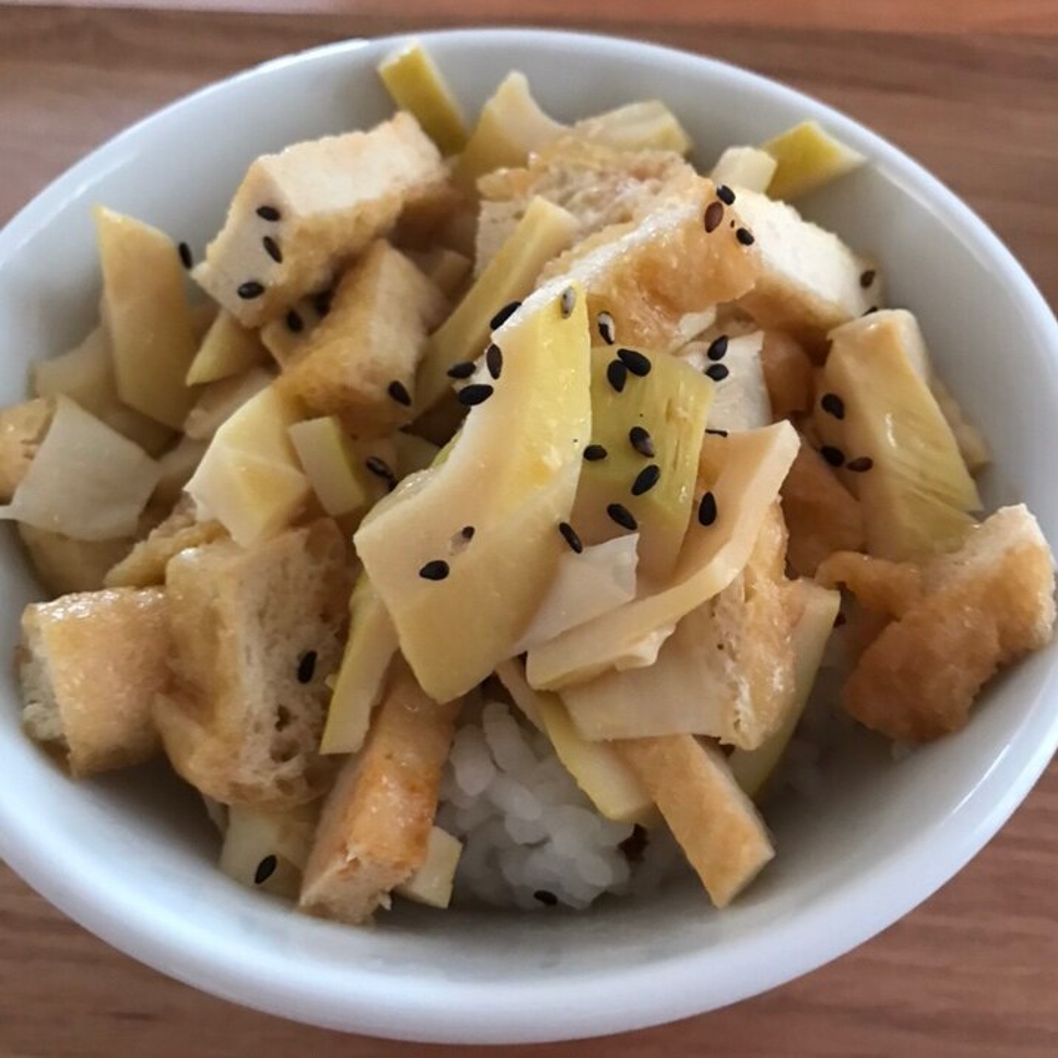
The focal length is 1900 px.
Between pixel (x=53, y=277) and pixel (x=924, y=773), the lens is nearest to pixel (x=924, y=773).
Relative to the camera, the fried tofu piece at (x=256, y=664) sits at a depth of 204 mm.
Pixel (x=642, y=483) lies at roughly 192 mm from the camera.
From the lens, pixel (x=365, y=399) is about 215 mm away.
